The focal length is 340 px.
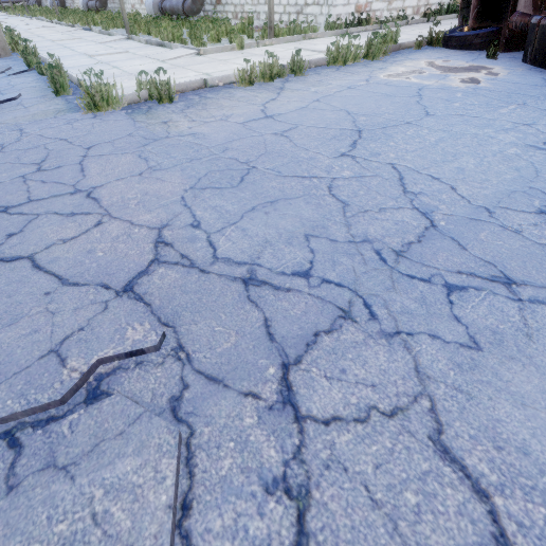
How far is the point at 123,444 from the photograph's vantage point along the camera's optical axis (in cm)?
114

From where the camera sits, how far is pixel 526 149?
307cm

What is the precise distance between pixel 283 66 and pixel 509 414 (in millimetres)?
6056

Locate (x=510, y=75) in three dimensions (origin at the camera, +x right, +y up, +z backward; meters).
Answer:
(3.64, 3.06, -5.24)

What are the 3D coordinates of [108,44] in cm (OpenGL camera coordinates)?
(-510, 706, -967)

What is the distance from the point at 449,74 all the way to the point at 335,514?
6403 millimetres

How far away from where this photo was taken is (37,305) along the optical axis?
163 centimetres

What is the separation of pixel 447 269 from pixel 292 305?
0.87 meters

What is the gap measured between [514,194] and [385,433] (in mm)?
2126

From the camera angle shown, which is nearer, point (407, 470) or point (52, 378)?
point (407, 470)

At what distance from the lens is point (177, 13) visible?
46.1 feet

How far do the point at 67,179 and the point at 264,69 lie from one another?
3742 mm

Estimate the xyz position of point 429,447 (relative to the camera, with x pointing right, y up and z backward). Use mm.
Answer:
(513, -572, -1207)

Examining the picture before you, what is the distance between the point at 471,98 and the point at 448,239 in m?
3.36

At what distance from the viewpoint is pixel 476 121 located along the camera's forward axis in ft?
12.0

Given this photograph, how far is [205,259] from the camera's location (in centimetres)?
193

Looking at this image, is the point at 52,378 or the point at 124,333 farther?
the point at 124,333

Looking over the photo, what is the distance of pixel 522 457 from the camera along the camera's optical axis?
119 centimetres

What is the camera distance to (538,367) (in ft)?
4.71

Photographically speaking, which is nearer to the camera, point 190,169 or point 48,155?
point 190,169

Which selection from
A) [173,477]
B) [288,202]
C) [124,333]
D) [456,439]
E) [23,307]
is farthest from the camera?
[288,202]

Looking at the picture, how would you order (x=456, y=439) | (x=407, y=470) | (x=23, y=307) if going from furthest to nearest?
(x=23, y=307) > (x=456, y=439) > (x=407, y=470)

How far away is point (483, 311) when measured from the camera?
165 cm
